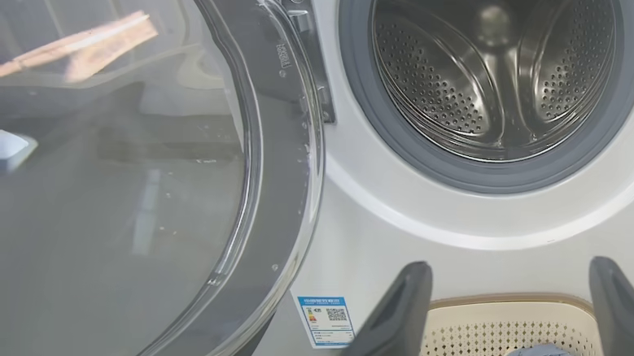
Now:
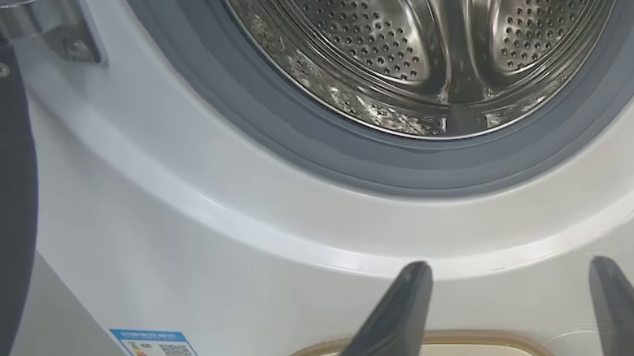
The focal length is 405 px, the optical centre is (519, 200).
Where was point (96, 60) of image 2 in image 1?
[333, 121]
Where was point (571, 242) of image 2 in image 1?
[598, 219]
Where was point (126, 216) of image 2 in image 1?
[330, 210]
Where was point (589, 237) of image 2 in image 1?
[604, 218]
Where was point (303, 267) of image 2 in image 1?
[427, 243]
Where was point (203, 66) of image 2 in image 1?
[385, 120]
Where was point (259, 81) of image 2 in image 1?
[408, 128]
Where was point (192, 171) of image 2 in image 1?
[369, 182]
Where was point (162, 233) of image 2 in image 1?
[348, 221]
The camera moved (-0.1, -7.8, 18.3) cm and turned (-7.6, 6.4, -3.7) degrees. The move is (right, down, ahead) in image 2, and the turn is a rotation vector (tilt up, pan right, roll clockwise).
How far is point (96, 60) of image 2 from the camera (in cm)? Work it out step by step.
In image 1: (333, 121)
Lens distortion: too large to triangulate
Depth ~ 22.2 cm
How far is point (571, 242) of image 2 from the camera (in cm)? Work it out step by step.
In image 1: (598, 219)
Lens distortion: small
With the camera's turn undone = (598, 219) rotated by (7.6, -6.4, 3.7) degrees = (552, 169)
Shift in y = 169 - 242 = -73 px
Pixels from centre = 169 - 200 = -31 px
Depth = (focal length * move down - pixels from centre * move ahead) / shift = (405 * (-7.8) - (-31) * 18.3) / (-73) = (-3159 - (-567.3)) / (-73) = -2591.7 / (-73) = 35.5 cm
